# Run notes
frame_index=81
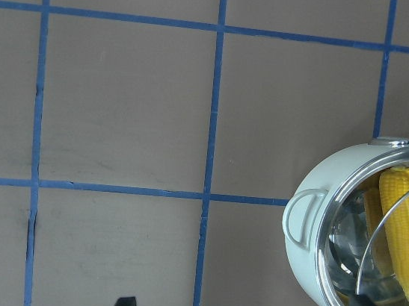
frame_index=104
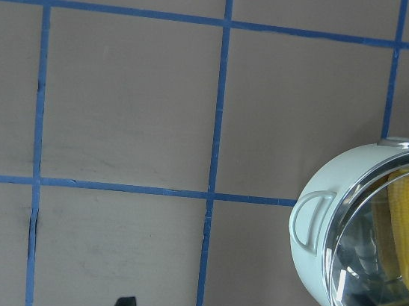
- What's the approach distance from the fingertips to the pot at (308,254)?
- 22.5 cm
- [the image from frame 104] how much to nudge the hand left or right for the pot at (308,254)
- Right by 9.6 cm
